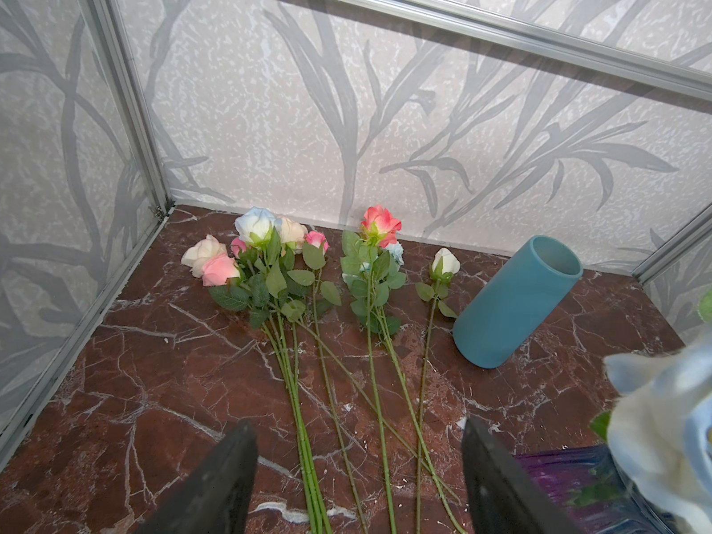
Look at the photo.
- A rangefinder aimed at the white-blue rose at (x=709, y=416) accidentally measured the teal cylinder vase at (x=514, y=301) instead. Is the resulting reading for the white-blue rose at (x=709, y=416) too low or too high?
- Too high.
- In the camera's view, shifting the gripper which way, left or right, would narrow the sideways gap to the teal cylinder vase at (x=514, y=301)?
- Right.
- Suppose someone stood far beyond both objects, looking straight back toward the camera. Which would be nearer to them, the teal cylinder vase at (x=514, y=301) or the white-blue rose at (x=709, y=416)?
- The teal cylinder vase.
